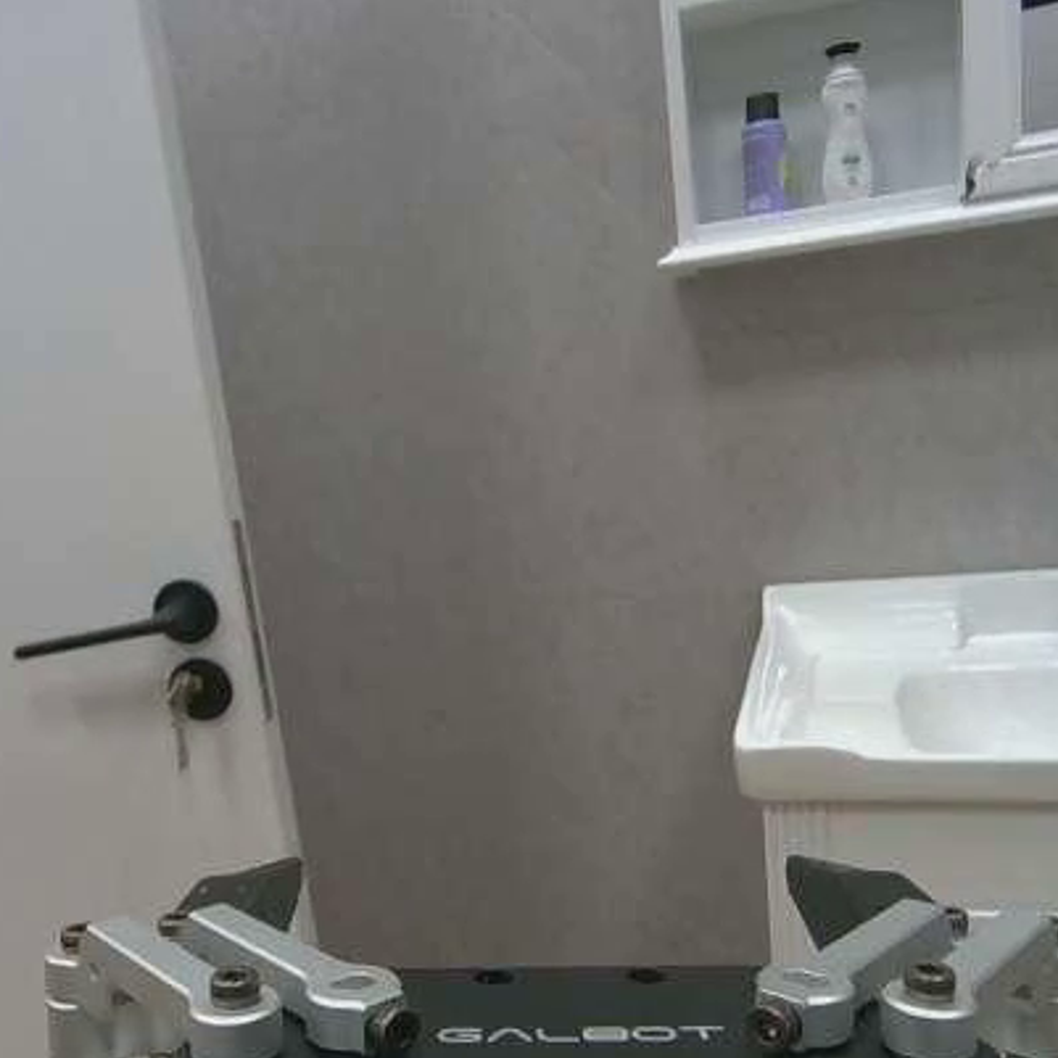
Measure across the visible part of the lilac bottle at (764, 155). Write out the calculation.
Physical size ≈ 12.0 cm
Edge pixels: (762, 93), (766, 212)
Size in pixels = √((766 − 762)² + (212 − 93)²) = 119 px
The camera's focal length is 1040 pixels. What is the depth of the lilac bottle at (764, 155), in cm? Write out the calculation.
Depth = focal length × physical size ÷ size in pixels = 1040 × 12.0 ÷ 119 = 104.9 cm
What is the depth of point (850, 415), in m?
1.158
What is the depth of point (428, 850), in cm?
147.4
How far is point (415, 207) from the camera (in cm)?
124.3
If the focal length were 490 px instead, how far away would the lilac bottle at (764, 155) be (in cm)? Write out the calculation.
Depth = focal length × physical size ÷ size in pixels = 490 × 12.0 ÷ 119 = 49.4 cm
